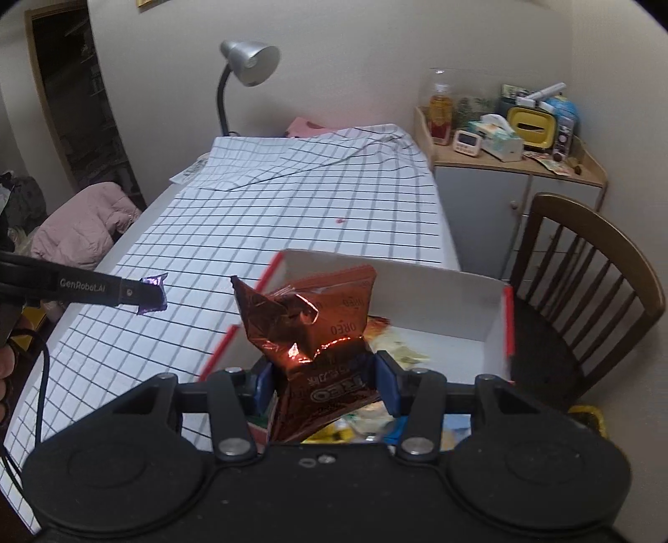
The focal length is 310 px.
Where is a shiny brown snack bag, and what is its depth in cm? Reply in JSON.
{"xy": [309, 325], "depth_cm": 12.7}
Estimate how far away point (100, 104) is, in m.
2.265
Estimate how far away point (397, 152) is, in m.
0.799
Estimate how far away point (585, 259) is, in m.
0.590
